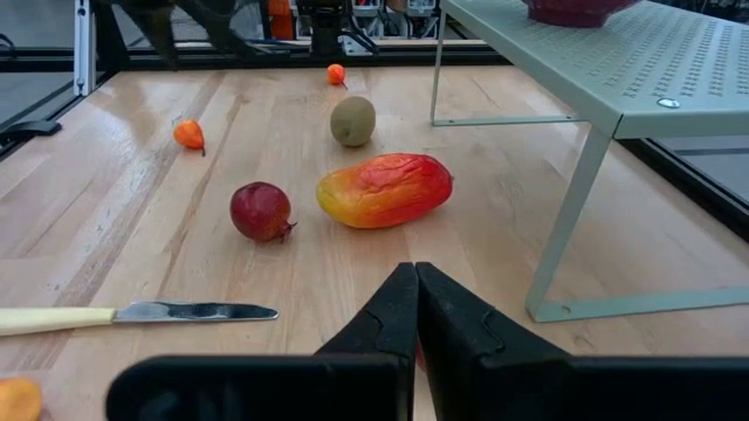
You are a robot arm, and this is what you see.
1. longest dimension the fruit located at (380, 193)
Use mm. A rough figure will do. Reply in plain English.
It measures roughly 115 millimeters.
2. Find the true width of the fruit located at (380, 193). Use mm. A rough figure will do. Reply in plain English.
62 millimeters wide.
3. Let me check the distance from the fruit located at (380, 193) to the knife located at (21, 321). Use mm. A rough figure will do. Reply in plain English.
I get 262 millimeters.
